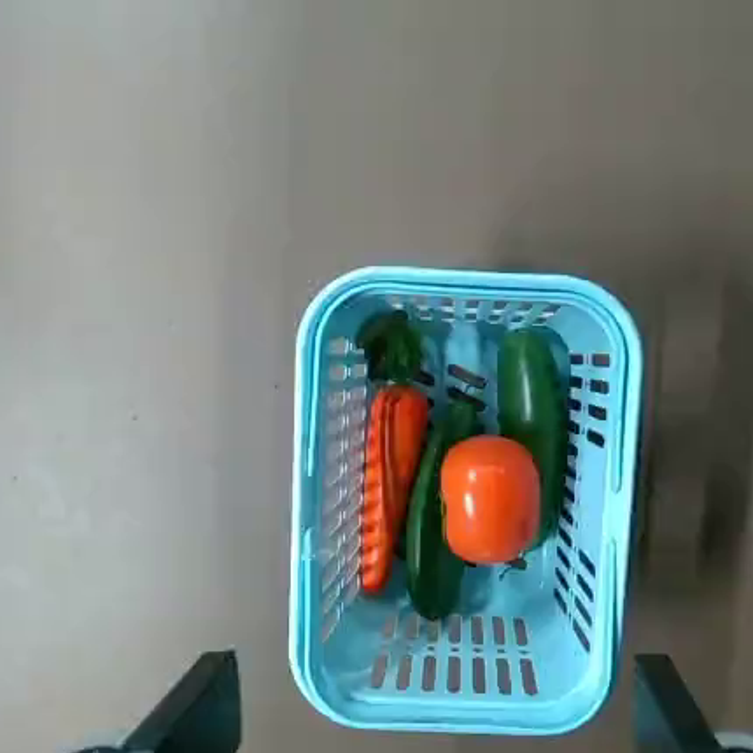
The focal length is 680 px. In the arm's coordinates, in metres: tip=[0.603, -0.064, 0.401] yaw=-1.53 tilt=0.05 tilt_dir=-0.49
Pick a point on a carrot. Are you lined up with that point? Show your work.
Carrot: pixel (391, 470)
Where the gripper would land: (456, 471)
Error right in the image ≈ -0.049 m
Error up in the image ≈ -0.007 m
Image right, in the arm's axes = (cos(yaw), sin(yaw)) = (cos(-1.53), sin(-1.53)) = (0.041, -0.999)
Image up, in the arm's axes = (-sin(yaw), cos(yaw)) = (0.999, 0.041)
Move = error right × image right + error up × image up = -0.049 × (0.041, -0.999) + (-0.007) × (0.999, 0.041) = (-0.009, 0.049) m
New position = tip + move = (0.603, -0.064) + (-0.009, 0.049) = (0.594, -0.015) m
Distance to move = √((-0.009)² + 0.049²) = 0.050 m
Lined up (within 0.02 m)? 0.050 ≥ 0.02, so no
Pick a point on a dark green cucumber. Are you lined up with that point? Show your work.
Dark green cucumber: pixel (531, 400)
Where the gripper would land: (456, 471)
Error right in the image ≈ 0.055 m
Error up in the image ≈ 0.046 m
Image right, in the arm's axes = (cos(yaw), sin(yaw)) = (cos(-1.53), sin(-1.53)) = (0.041, -0.999)
Image up, in the arm's axes = (-sin(yaw), cos(yaw)) = (0.999, 0.041)
Move = error right × image right + error up × image up = 0.055 × (0.041, -0.999) + 0.046 × (0.999, 0.041) = (0.048, -0.053) m
New position = tip + move = (0.603, -0.064) + (0.048, -0.053) = (0.651, -0.117) m
Distance to move = √(0.048² + (-0.053)²) = 0.072 m
Lined up (within 0.02 m)? 0.072 ≥ 0.02, so no
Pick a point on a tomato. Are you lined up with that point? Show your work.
Tomato: pixel (489, 496)
Where the gripper would land: (456, 471)
Error right in the image ≈ 0.021 m
Error up in the image ≈ -0.015 m
Image right, in the arm's axes = (cos(yaw), sin(yaw)) = (cos(-1.53), sin(-1.53)) = (0.041, -0.999)
Image up, in the arm's axes = (-sin(yaw), cos(yaw)) = (0.999, 0.041)
Move = error right × image right + error up × image up = 0.021 × (0.041, -0.999) + (-0.015) × (0.999, 0.041) = (-0.014, -0.022) m
New position = tip + move = (0.603, -0.064) + (-0.014, -0.022) = (0.589, -0.086) m
Distance to move = √((-0.014)² + (-0.022)²) = 0.026 m
Lined up (within 0.02 m)? 0.026 ≥ 0.02, so no
